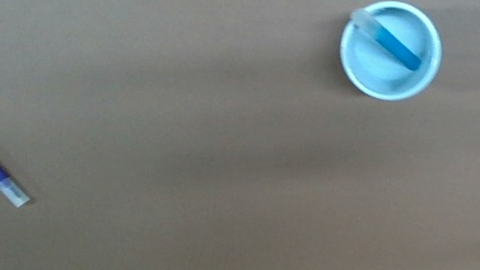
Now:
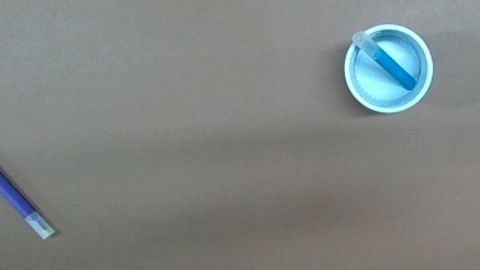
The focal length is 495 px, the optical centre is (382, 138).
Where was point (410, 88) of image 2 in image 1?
[414, 69]
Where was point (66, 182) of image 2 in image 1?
[40, 149]
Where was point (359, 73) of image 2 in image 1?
[358, 49]
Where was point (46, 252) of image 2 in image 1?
[20, 221]
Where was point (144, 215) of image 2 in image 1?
[124, 188]
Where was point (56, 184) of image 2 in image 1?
[29, 150]
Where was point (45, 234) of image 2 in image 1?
[18, 202]
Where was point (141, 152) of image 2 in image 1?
[120, 121]
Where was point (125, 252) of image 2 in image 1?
[104, 224]
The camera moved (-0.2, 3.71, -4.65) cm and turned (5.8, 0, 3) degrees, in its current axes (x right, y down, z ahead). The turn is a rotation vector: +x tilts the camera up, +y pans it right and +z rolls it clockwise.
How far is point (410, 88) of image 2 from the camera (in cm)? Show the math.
Match in image 1: (414, 69)
Lens distortion: small
Without the rotation = (414, 69) rotated by (-5.8, 0, -3) degrees = (411, 118)
Parallax in y = 118 − 88 = 30 px
Pixels from centre = 118 − 138 = -20 px
Depth = (focal length × move down − pixels from centre × move ahead) ÷ parallax = (495 × 3.71 − (-20) × (-4.65)) ÷ 30 = (1836.45 − 93) ÷ 30 = 1743.45 ÷ 30 = 58.1 cm
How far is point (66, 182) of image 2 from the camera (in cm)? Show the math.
Match in image 1: (40, 149)
Lens distortion: small
Without the rotation = (40, 149) rotated by (-5.8, 0, -3) degrees = (39, 218)
Parallax in y = 218 − 182 = 36 px
Pixels from centre = 218 − 138 = 80 px
Depth = (focal length × move down − pixels from centre × move ahead) ÷ parallax = (495 × 3.71 − 80 × (-4.65)) ÷ 36 = (1836.45 − (-372)) ÷ 36 = 2208.45 ÷ 36 = 61.3 cm
